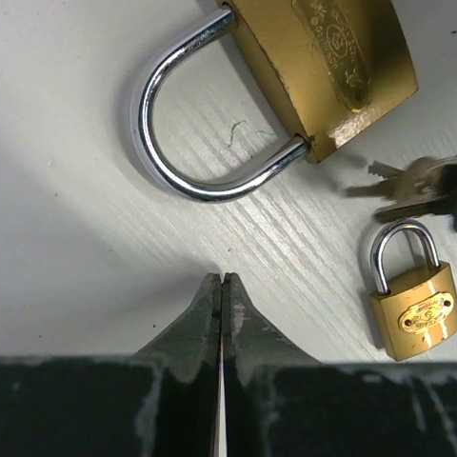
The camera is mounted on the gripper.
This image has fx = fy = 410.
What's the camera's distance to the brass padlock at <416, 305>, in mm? Around 169mm.
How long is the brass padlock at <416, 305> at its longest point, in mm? Maybe 55mm.
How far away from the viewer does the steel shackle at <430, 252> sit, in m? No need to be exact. Approximately 0.17m.
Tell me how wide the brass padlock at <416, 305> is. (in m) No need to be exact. About 0.04m.
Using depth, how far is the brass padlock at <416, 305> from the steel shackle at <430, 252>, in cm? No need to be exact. I get 2cm.
